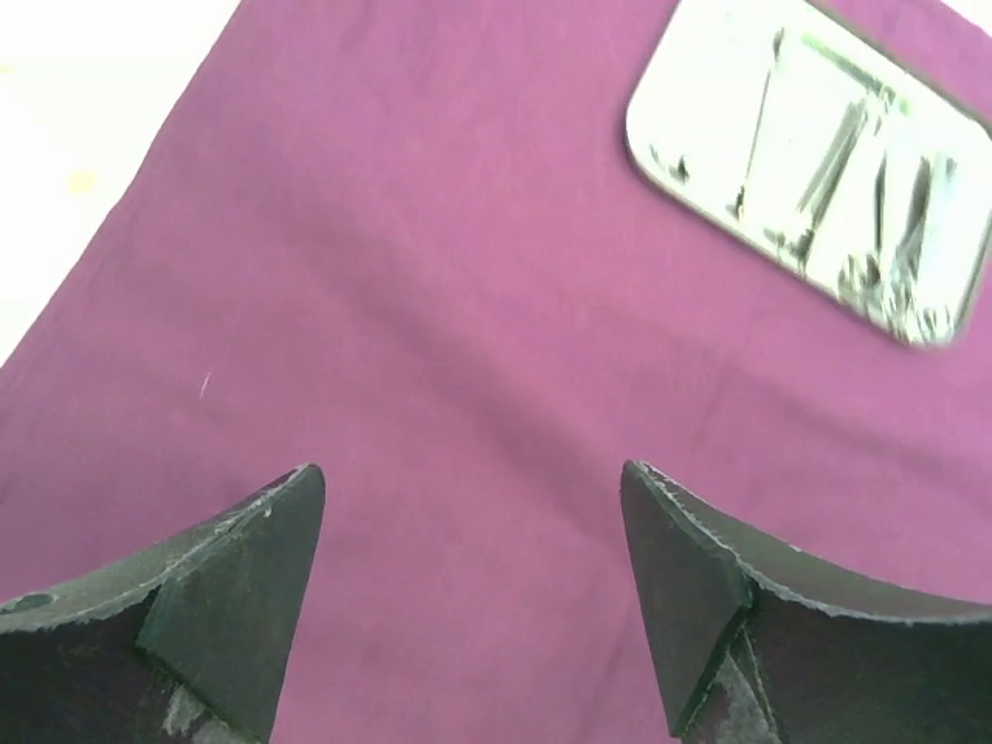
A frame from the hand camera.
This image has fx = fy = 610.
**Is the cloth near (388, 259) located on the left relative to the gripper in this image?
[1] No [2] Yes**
[2]

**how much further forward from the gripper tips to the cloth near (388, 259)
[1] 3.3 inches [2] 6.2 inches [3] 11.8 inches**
[2]

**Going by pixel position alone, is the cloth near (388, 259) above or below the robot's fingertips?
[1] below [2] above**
[2]

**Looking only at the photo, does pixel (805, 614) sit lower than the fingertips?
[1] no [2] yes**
[2]

